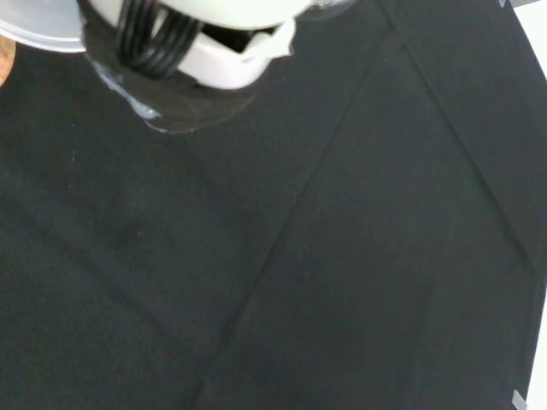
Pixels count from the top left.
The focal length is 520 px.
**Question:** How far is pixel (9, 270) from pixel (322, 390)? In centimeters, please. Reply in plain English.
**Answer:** Pixel (322, 390) lies at a distance from pixel (9, 270) of about 26.5 centimeters.

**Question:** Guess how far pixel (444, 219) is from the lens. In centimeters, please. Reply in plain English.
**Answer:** The range from the camera to pixel (444, 219) is 60.5 centimeters.

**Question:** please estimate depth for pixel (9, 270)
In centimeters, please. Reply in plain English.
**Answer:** The depth at pixel (9, 270) is 27.7 centimeters.

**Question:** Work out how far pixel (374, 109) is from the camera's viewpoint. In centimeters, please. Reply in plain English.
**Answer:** Relative to the camera, pixel (374, 109) sits at a depth of 53.1 centimeters.

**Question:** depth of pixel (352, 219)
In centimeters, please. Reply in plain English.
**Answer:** Along the camera's viewing axis, pixel (352, 219) is 48.6 centimeters out.

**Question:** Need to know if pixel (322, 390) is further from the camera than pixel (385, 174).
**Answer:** No

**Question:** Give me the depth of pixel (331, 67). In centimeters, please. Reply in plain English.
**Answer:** The camera is separated from pixel (331, 67) by 48.8 centimeters.

